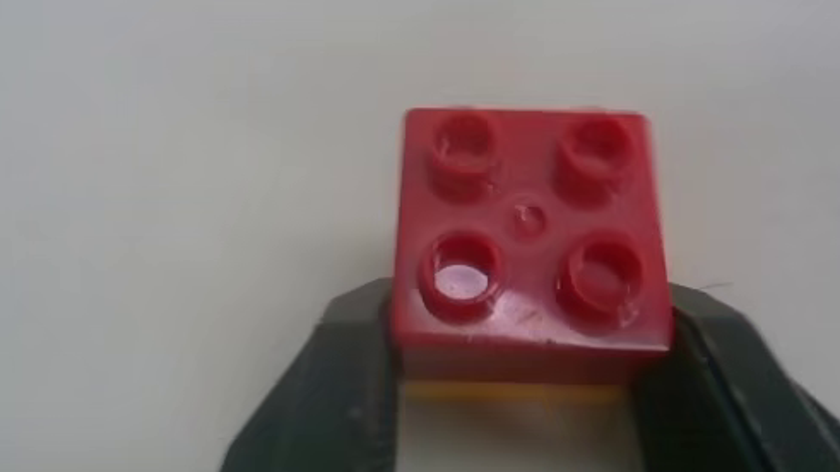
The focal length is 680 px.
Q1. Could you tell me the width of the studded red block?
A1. 3.2 cm

